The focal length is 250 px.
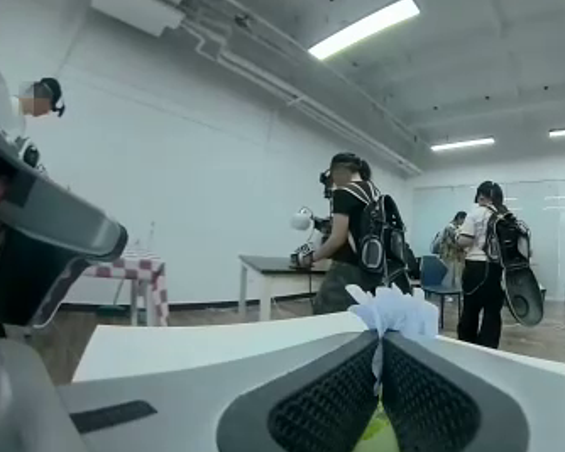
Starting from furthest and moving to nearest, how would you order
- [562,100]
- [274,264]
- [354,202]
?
[562,100] > [274,264] > [354,202]

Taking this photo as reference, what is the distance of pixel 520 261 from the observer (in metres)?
1.230

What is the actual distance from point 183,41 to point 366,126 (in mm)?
3345

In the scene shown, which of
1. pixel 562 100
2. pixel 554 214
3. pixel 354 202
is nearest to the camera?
pixel 354 202

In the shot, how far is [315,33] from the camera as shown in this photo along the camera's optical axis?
3.069m

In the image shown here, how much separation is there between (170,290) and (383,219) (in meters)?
2.762

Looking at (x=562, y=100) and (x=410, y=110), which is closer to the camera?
(x=562, y=100)

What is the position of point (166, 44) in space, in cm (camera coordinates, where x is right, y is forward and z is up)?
(-160.9, 289.3, 214.8)

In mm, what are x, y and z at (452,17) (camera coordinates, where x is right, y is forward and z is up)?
(1841, 2053, 2600)

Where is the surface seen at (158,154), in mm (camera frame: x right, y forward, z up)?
(-1489, 3049, 788)

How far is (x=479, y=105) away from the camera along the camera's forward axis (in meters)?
3.522

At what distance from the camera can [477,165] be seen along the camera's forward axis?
429.3 cm

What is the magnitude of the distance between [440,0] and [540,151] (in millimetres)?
3798

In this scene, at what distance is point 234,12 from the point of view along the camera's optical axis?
2.584m

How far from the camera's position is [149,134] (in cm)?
297.8

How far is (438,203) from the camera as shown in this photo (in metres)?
5.005

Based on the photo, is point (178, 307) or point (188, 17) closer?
point (188, 17)

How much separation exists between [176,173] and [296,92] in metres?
1.808

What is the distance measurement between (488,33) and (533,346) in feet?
12.753

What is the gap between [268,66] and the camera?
331.2 centimetres

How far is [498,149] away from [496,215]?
4230 mm

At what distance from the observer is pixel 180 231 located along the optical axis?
3.238 m

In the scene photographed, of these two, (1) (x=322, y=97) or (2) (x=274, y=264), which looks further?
(1) (x=322, y=97)
